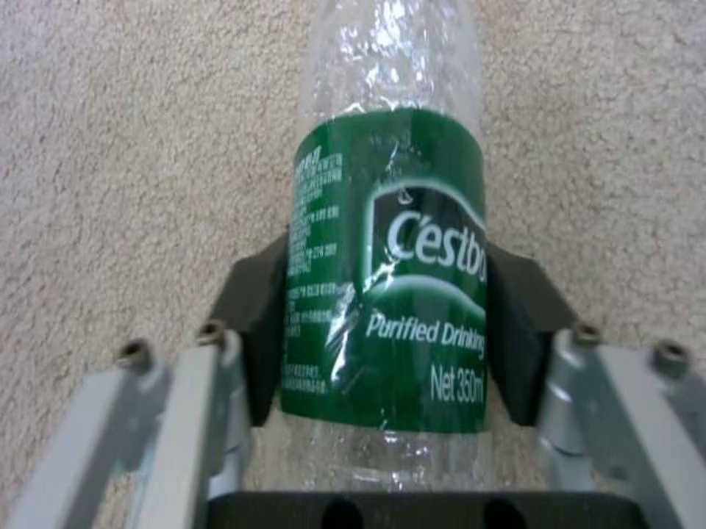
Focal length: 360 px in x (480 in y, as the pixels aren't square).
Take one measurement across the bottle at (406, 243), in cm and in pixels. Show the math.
Actual size ~ 5.5 cm
Edges: (289, 247), (484, 242)
Size in pixels = sqrt((484 - 289)**2 + (247 - 242)**2) = 195 px
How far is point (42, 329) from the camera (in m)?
0.162
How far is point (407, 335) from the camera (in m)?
0.086
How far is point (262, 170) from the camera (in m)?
0.163
